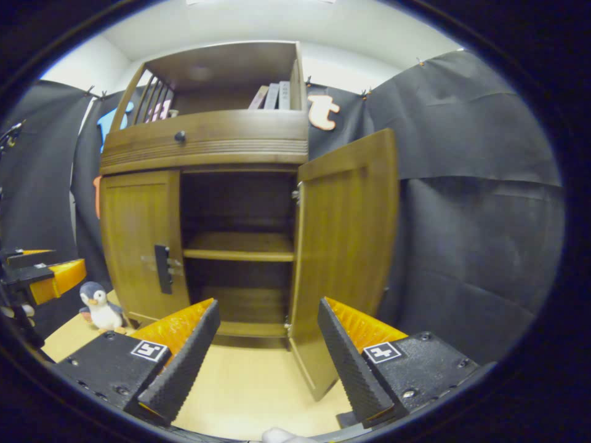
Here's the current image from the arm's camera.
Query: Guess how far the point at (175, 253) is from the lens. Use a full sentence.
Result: Seen from the camera, the point at (175, 253) lies at a depth of 391 millimeters.
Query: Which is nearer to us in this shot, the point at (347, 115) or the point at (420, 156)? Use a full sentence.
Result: Comparing how far the point at (347, 115) and the point at (420, 156) are from the camera, the nearer is the point at (420, 156).
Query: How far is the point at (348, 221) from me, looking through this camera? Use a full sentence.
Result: The camera is separated from the point at (348, 221) by 221 millimeters.
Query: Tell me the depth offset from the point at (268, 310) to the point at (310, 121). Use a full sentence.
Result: The extra depth of the point at (310, 121) over the point at (268, 310) is 366 millimeters.
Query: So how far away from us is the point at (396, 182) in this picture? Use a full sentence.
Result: The distance from the camera to the point at (396, 182) is 146 millimeters.
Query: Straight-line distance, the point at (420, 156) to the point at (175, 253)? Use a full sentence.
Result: Between the point at (420, 156) and the point at (175, 253), the distance is 966 millimeters.
